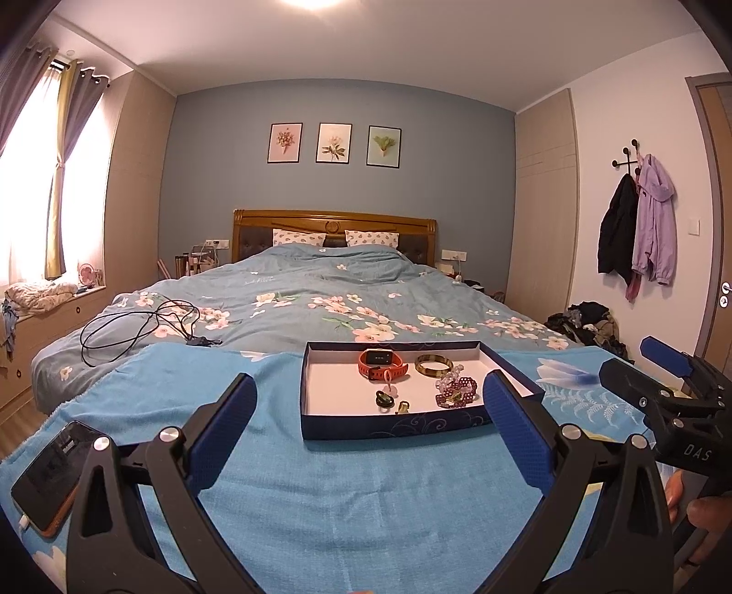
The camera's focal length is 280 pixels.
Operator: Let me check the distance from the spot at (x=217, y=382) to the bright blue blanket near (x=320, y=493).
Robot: 21.6 cm.
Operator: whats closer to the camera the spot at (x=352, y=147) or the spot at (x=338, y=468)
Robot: The spot at (x=338, y=468).
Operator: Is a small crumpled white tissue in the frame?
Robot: No.
